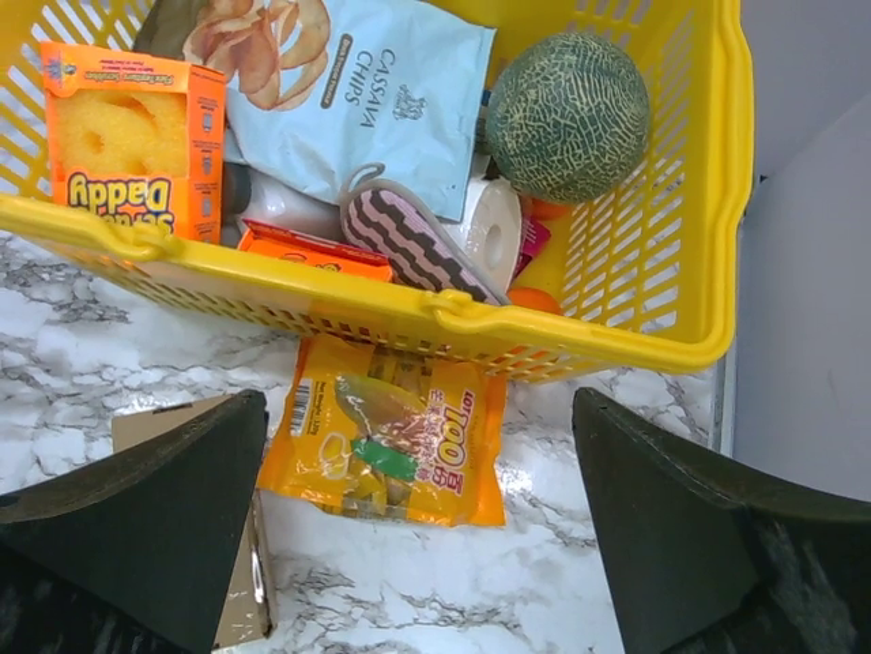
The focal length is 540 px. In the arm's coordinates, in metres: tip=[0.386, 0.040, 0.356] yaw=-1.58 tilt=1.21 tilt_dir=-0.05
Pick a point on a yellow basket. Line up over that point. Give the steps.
Yellow basket: at (407, 307)
Spot straight below the gripper: (396, 472)
Gap right in the image ≈ 0.001 m
Gap up in the image ≈ 0.069 m
Image right, in the arm's axes = (cos(yaw), sin(yaw)) = (cos(-1.58), sin(-1.58)) = (-0.009, -1.000)
Image up, in the arm's axes = (-sin(yaw), cos(yaw)) = (1.000, -0.009)
Move = gap right × image right + gap up × image up = 0.001 × (-0.009, -1.000) + 0.069 × (1.000, -0.009) = (0.069, -0.002) m
Goal = tip + move = (0.386, 0.040) + (0.069, -0.002) = (0.455, 0.038) m
Length of the move = √(0.069² + (-0.002)²) = 0.069 m
Already lined up (within 0.02 m)? 0.069 ≥ 0.02, so no
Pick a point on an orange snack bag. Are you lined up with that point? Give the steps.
Orange snack bag: at (388, 443)
Spot straight below the gripper: (396, 472)
Gap right in the image ≈ -0.006 m
Gap up in the image ≈ 0.022 m
Image right, in the arm's axes = (cos(yaw), sin(yaw)) = (cos(-1.58), sin(-1.58)) = (-0.009, -1.000)
Image up, in the arm's axes = (-sin(yaw), cos(yaw)) = (1.000, -0.009)
Move = gap right × image right + gap up × image up = -0.006 × (-0.009, -1.000) + 0.022 × (1.000, -0.009) = (0.022, 0.006) m
Goal = tip + move = (0.386, 0.040) + (0.022, 0.006) = (0.408, 0.046) m
Length of the move = √(0.022² + 0.006²) = 0.023 m
Lined up (within 0.02 m)? 0.023 ≥ 0.02, so no
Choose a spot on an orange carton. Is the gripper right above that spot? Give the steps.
Orange carton: at (129, 135)
Spot straight below the gripper: (396, 472)
Gap right in the image ≈ -0.177 m
Gap up in the image ≈ 0.200 m
Image right, in the arm's axes = (cos(yaw), sin(yaw)) = (cos(-1.58), sin(-1.58)) = (-0.009, -1.000)
Image up, in the arm's axes = (-sin(yaw), cos(yaw)) = (1.000, -0.009)
Move = gap right × image right + gap up × image up = -0.177 × (-0.009, -1.000) + 0.200 × (1.000, -0.009) = (0.202, 0.175) m
Goal = tip + move = (0.386, 0.040) + (0.202, 0.175) = (0.588, 0.215) m
Length of the move = √(0.202² + 0.175²) = 0.267 m
Lined up (within 0.02 m)? 0.267 ≥ 0.02, so no
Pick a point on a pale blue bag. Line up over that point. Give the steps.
Pale blue bag: at (383, 96)
Spot straight below the gripper: (396, 472)
Gap right in the image ≈ -0.016 m
Gap up in the image ≈ 0.271 m
Image right, in the arm's axes = (cos(yaw), sin(yaw)) = (cos(-1.58), sin(-1.58)) = (-0.009, -1.000)
Image up, in the arm's axes = (-sin(yaw), cos(yaw)) = (1.000, -0.009)
Move = gap right × image right + gap up × image up = -0.016 × (-0.009, -1.000) + 0.271 × (1.000, -0.009) = (0.271, 0.014) m
Goal = tip + move = (0.386, 0.040) + (0.271, 0.014) = (0.657, 0.054) m
Length of the move = √(0.271² + 0.014²) = 0.271 m
Already lined up (within 0.02 m)? 0.271 ≥ 0.02, so no
